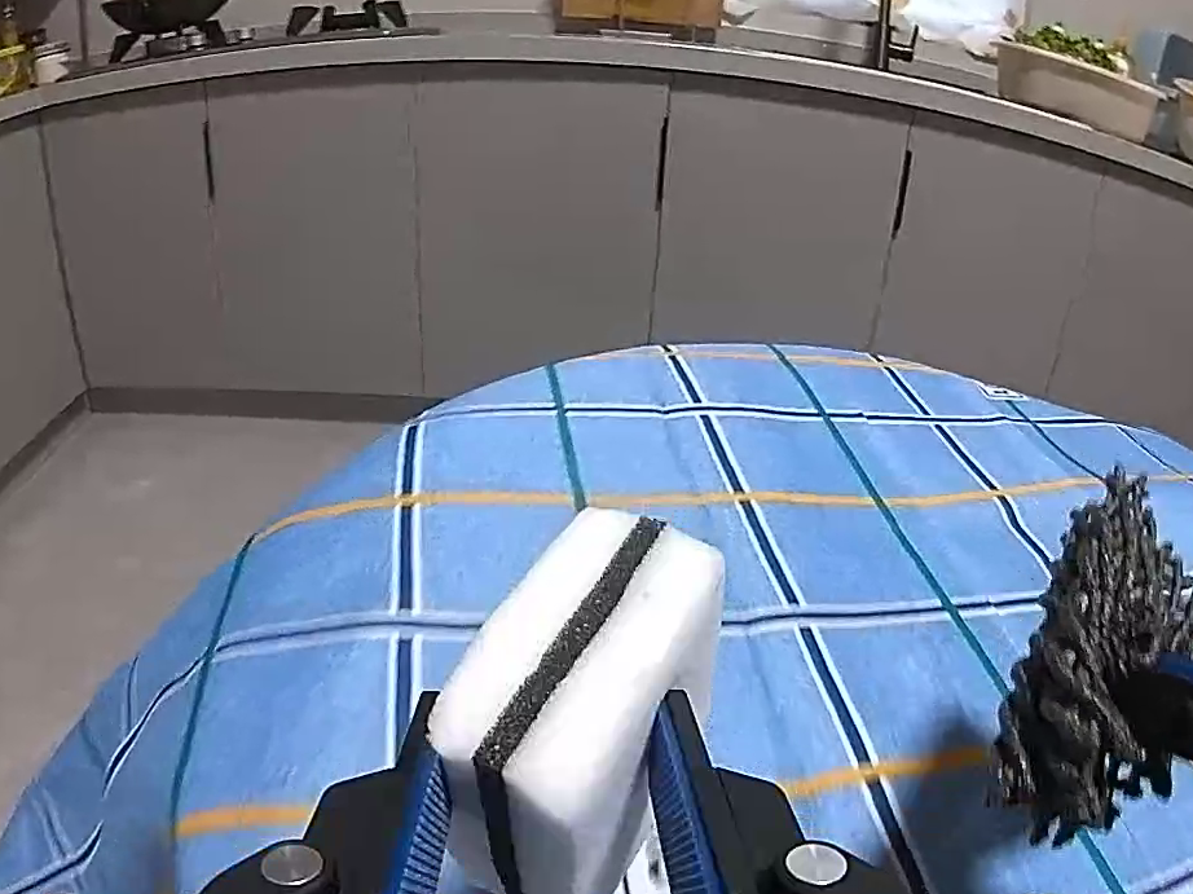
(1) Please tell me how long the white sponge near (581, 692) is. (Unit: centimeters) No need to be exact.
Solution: Around 7 cm.
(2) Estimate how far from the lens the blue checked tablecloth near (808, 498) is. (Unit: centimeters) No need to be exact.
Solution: Around 38 cm.
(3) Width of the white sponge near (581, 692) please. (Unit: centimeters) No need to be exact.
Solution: Around 3 cm.
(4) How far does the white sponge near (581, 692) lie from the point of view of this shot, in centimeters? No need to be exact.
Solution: Around 11 cm.
